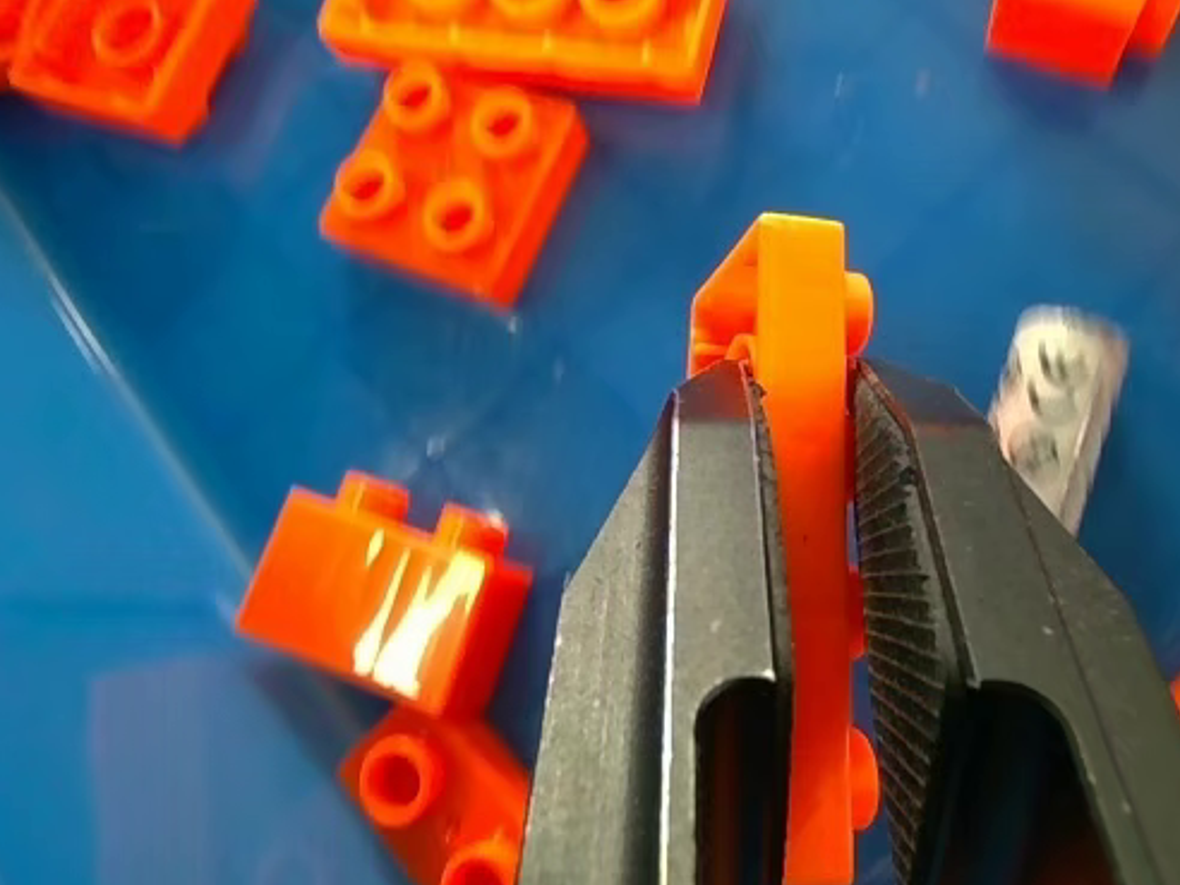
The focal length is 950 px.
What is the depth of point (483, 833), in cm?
11.2
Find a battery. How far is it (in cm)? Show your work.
Pixel: (1054, 411)
Endpoints: (995, 396), (1107, 431)
Size in the image = √((1107 - 995)² + (431 - 396)²) = 117 px
Actual size ≈ 1.3 cm
Distance from the camera = focal length · actual size / size in the image = 950 · 1.3 / 117 = 10.6 cm
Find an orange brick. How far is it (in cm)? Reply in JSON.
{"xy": [795, 324], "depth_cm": 10.0}
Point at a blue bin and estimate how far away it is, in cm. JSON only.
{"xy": [200, 363], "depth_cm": 15.0}
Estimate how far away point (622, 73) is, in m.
0.14
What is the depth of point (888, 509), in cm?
7.8
